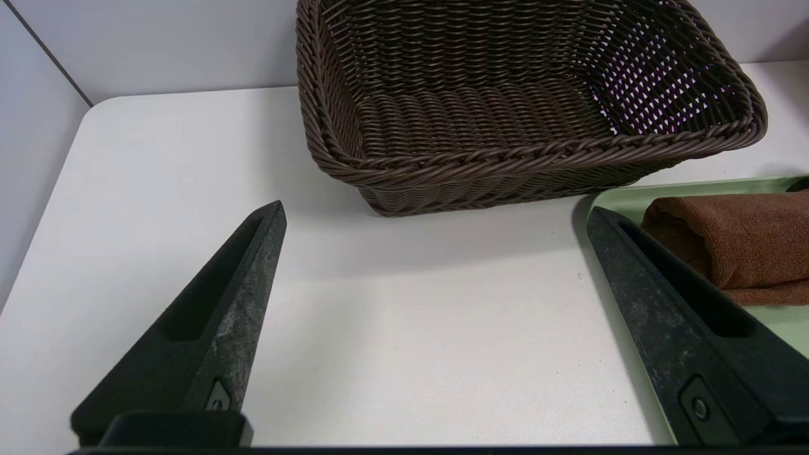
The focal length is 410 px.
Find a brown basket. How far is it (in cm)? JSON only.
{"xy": [484, 103], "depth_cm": 38.2}
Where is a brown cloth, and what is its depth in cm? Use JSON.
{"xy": [737, 234], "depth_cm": 25.3}
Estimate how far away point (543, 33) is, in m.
0.37
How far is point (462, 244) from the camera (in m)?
0.31
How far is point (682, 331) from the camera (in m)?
0.08
